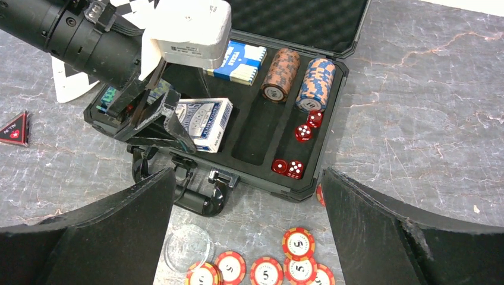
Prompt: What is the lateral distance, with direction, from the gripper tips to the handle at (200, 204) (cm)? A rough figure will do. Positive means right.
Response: -6

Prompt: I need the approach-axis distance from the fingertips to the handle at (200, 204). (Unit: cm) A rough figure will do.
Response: 6

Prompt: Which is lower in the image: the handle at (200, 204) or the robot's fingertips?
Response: the handle at (200, 204)

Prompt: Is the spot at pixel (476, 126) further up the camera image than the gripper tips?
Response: yes

